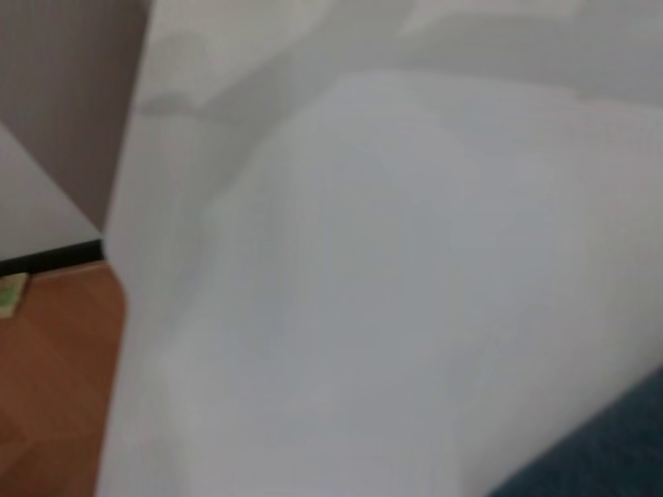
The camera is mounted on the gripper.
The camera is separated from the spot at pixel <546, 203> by 31.8 centimetres.
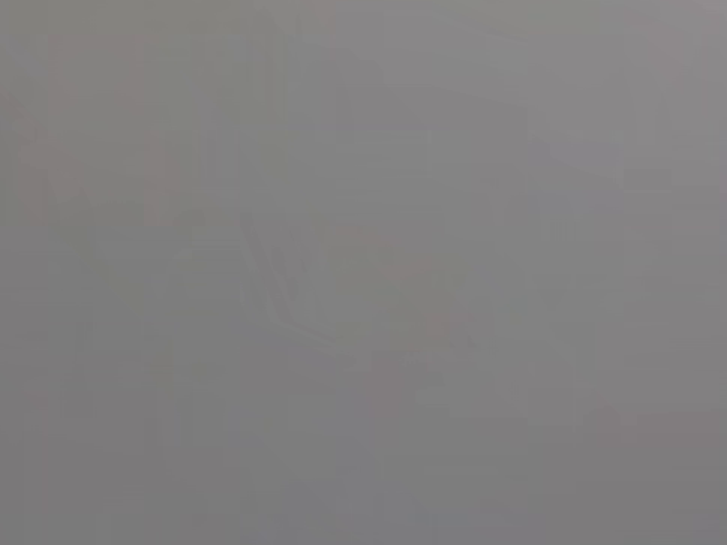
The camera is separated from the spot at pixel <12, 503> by 25.6 centimetres.
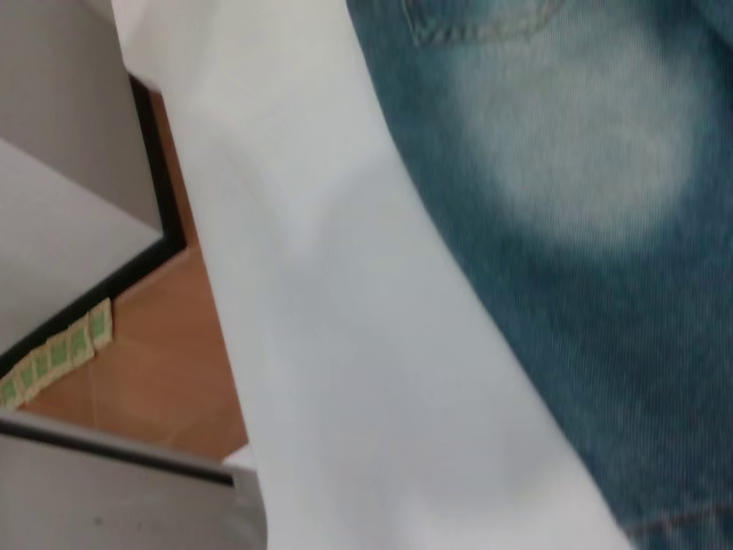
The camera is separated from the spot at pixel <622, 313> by 25.7 centimetres.
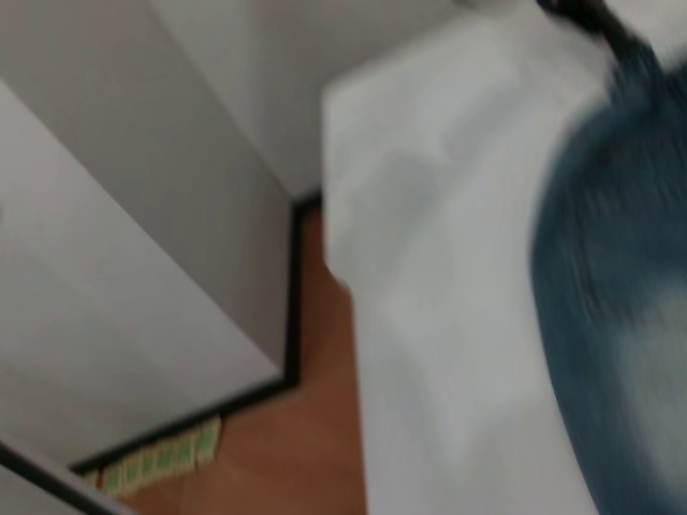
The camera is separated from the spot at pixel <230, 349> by 144.3 centimetres.
